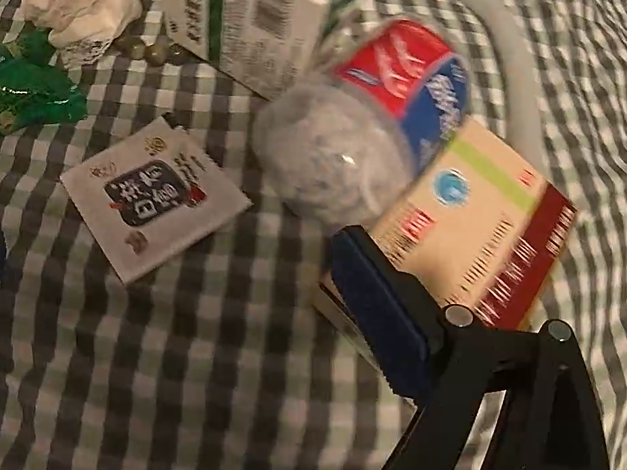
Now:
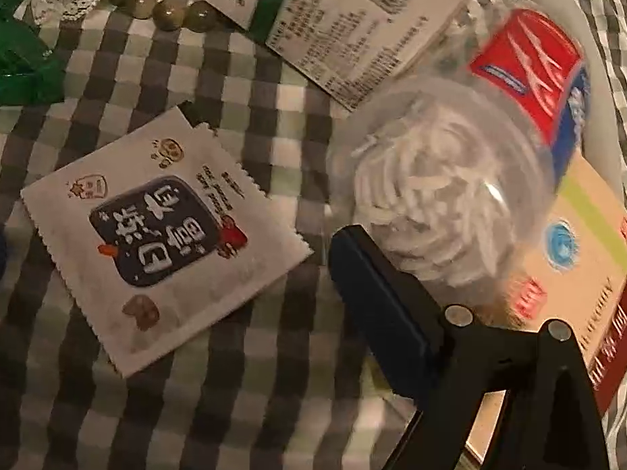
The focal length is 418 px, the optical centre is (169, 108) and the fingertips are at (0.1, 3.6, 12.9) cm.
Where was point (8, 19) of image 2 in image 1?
[45, 66]
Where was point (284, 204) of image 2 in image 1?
[233, 173]
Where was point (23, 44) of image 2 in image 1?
[57, 82]
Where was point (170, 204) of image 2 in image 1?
[156, 177]
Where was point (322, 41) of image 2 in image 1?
[249, 62]
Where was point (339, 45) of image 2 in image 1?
[258, 63]
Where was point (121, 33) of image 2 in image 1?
[124, 70]
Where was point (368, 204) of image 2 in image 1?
[285, 171]
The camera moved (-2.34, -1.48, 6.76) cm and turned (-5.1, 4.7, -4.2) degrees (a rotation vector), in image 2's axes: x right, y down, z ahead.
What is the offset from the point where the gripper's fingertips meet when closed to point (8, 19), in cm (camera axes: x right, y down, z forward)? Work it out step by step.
In image 1: (45, 66)
Lens distortion: too large to triangulate
Depth ≈ 14.8 cm
Right of the camera ≈ -6.1 cm
Down from the camera ≈ -3.4 cm
From the fingertips = (right, down, depth) - fingertips = (-6.1, -3.4, 14.8) - (0.1, 3.6, 12.9) = (-6.2, -7.0, 1.9) cm
Is that point where the fingertips would close? no
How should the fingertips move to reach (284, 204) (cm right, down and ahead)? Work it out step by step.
In image 1: (233, 173)
Lens distortion: small
Corrected for the turn = (233, 173) rotated by (5.1, -4.7, 4.2) degrees = (194, 138)
Shift in x = 194 - 284 = -90 px
Pixels from centre = 194 - 169 = 25 px
Depth = (focal length * move right - pixels from centre * move ahead) / shift = (418 * (-2.34) - 25 * 6.76) / (-90) = (-978.12 - 169) / (-90) = -1147.12 / (-90) = 12.7 cm
Right of the camera ≈ 3.7 cm
Down from the camera ≈ 3.1 cm
From the fingertips = (right, down, depth) - fingertips = (3.7, 3.1, 12.7) - (0.1, 3.6, 12.9) = (3.6, -0.5, -0.2) cm
Is that point where the fingertips would close? maybe
